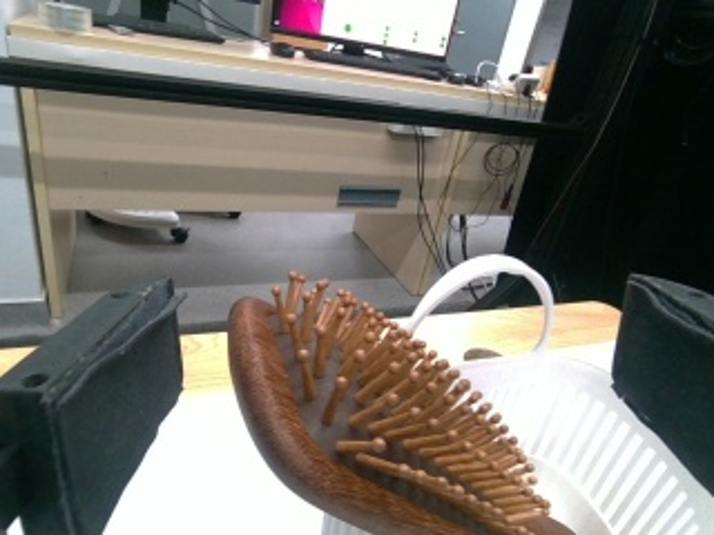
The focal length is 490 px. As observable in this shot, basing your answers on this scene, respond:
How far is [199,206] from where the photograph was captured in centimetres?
135.0

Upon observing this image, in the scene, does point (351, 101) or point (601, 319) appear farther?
point (351, 101)

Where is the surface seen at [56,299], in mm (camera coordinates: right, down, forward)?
(-814, 88, 1285)

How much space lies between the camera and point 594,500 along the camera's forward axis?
25.9 centimetres

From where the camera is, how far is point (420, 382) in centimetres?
12.4

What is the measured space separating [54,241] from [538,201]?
53.22 inches

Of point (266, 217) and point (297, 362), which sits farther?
point (266, 217)

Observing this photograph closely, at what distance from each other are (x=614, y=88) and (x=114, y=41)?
1209 millimetres

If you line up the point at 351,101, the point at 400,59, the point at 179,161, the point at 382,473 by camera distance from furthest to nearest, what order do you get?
the point at 400,59 → the point at 179,161 → the point at 351,101 → the point at 382,473

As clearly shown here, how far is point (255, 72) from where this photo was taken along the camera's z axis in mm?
1172

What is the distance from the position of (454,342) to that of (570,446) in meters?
0.194

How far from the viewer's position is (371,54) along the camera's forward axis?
1.644 m

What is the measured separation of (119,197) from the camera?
125.2cm

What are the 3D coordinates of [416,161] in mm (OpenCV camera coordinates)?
(185, -333, 1530)

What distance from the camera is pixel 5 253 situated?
117.2cm

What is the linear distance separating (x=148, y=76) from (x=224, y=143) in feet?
1.362

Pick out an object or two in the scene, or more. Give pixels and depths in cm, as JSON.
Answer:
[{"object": "basket", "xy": [585, 444], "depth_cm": 26.6}, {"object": "hairbrush", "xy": [373, 424], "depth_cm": 10.6}]

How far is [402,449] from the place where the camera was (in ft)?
0.355
